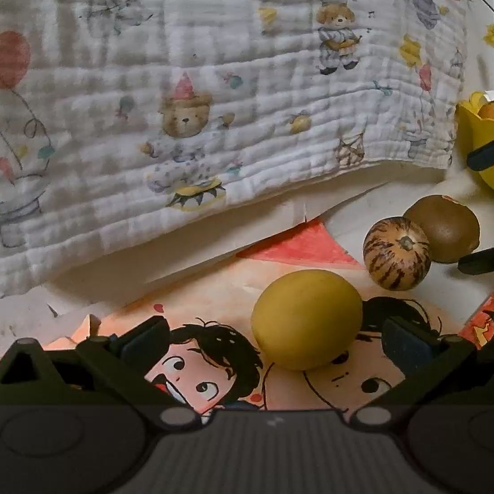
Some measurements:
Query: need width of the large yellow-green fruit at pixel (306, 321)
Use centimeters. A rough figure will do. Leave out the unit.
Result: 6
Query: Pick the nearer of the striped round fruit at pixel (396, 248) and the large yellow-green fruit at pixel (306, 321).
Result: large yellow-green fruit
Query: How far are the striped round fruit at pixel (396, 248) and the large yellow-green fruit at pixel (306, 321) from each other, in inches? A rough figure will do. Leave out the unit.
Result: 3
